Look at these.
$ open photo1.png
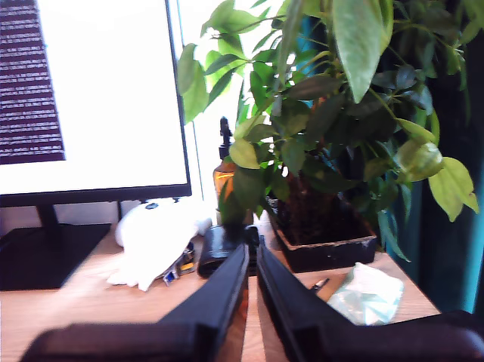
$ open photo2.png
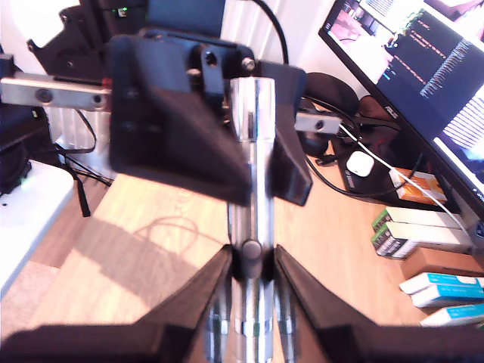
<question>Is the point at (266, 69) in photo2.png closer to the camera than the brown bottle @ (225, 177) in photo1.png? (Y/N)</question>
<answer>Y.</answer>
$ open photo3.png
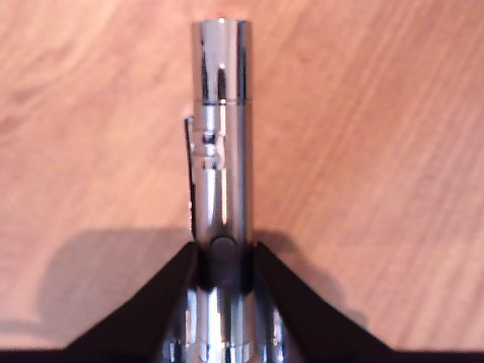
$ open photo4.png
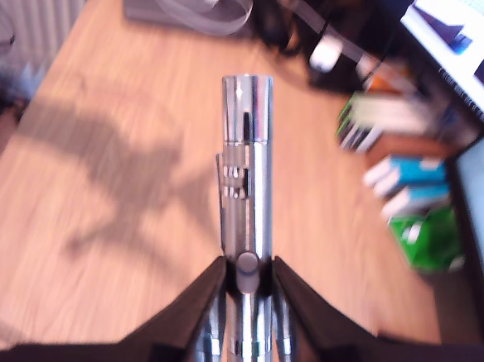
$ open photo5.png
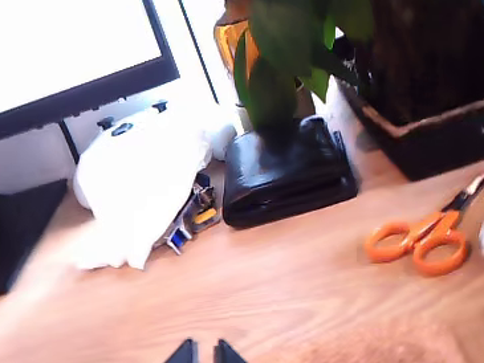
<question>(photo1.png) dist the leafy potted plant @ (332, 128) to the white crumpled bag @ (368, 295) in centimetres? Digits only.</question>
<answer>18.9</answer>
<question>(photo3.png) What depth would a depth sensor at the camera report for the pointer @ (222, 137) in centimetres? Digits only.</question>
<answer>12.2</answer>
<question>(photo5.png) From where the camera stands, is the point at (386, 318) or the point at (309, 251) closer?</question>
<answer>point at (386, 318)</answer>
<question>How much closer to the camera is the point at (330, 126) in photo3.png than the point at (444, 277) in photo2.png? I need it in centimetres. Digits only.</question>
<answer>36.1</answer>
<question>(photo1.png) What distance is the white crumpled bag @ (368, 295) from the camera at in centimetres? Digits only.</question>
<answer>37.7</answer>
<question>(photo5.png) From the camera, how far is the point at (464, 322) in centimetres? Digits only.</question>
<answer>29.3</answer>
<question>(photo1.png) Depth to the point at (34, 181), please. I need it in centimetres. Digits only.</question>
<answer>45.6</answer>
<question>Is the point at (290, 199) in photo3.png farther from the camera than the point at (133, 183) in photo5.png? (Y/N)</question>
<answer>N.</answer>
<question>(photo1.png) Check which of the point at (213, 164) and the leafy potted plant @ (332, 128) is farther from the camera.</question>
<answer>point at (213, 164)</answer>
